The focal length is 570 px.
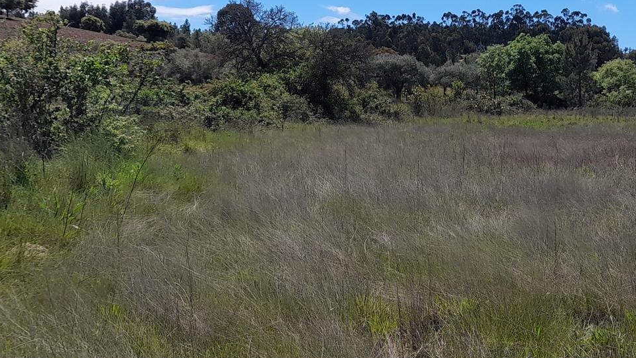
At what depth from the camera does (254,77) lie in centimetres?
2672

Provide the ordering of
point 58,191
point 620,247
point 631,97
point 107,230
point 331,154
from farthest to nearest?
point 631,97 → point 331,154 → point 58,191 → point 107,230 → point 620,247

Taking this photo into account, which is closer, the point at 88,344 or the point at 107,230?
the point at 88,344

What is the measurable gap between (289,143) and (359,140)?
1642 millimetres

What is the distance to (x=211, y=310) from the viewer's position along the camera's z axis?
12.2ft

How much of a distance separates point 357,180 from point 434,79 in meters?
32.7

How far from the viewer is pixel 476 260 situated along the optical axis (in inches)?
168

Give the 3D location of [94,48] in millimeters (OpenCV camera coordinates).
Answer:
(-4126, -2500, 11283)

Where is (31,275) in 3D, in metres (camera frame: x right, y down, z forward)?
(-1.90, 0.62, 4.33)

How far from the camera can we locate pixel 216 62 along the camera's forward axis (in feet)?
104

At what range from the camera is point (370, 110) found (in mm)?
25813

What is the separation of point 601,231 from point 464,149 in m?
5.97

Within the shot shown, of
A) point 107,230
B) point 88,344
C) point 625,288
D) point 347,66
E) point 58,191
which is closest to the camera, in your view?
point 88,344

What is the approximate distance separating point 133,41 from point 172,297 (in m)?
19.3

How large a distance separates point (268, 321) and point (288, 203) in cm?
270

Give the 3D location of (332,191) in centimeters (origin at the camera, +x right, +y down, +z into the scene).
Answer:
(19, 14, 683)

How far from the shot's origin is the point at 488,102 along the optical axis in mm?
31586

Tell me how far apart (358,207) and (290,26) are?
26.7 meters

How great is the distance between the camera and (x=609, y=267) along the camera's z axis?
4.06 m

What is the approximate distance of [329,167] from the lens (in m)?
8.61

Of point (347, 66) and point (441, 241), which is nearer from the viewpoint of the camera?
point (441, 241)

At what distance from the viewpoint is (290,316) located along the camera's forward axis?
144 inches

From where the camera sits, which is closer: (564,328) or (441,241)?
(564,328)
